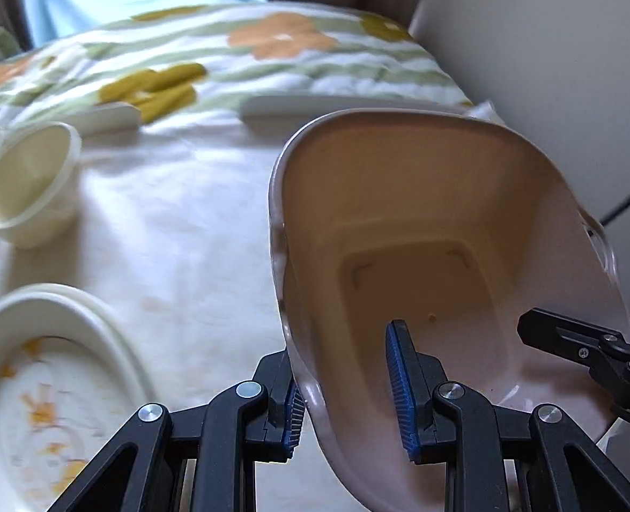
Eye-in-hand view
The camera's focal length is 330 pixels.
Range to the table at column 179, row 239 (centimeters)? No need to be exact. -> approximately 27 cm
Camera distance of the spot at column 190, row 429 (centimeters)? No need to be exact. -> approximately 7 cm
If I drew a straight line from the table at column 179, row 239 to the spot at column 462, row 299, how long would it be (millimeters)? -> approximately 227 mm
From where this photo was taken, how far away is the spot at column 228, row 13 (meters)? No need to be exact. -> approximately 0.86 m
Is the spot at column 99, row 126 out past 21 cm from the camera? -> yes
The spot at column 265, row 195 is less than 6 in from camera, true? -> no
